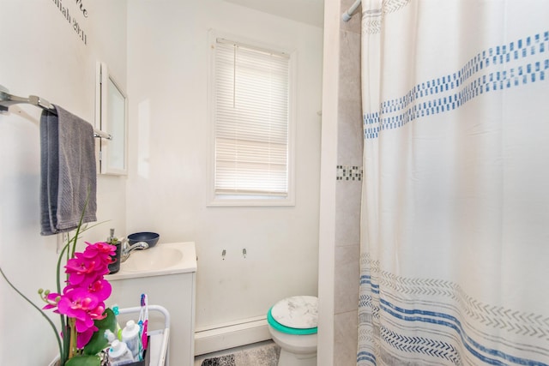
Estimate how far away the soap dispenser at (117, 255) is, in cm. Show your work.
Edges: (112, 228), (115, 273)
Real size across the view ≈ 23.2 cm
Size in pixels = √((115 − 112)² + (273 − 228)²) = 45 px
Focal length ≈ 220 px
Distance from the camera = focal length × real size ÷ size in pixels = 220 × 23.2 ÷ 45 = 113.4 cm
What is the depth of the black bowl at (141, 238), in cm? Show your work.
Edges: (127, 236), (158, 240)
Real size across the view ≈ 22.0 cm
Size in pixels = √((158 − 127)² + (240 − 236)²) = 31 px
Distance from the camera = focal length × real size ÷ size in pixels = 220 × 22.0 ÷ 31 = 156.1 cm
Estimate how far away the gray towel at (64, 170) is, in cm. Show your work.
Edges: (56, 105), (57, 233)
Real size across the view ≈ 34.4 cm
Size in pixels = √((57 − 56)² + (233 − 105)²) = 128 px
Distance from the camera = focal length × real size ÷ size in pixels = 220 × 34.4 ÷ 128 = 59.1 cm
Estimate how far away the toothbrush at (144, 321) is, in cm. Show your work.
Edges: (143, 293), (143, 350)
Real size across the view ≈ 20.3 cm
Size in pixels = 350 − 293 = 57 px
Distance from the camera = focal length × real size ÷ size in pixels = 220 × 20.3 ÷ 57 = 78.4 cm
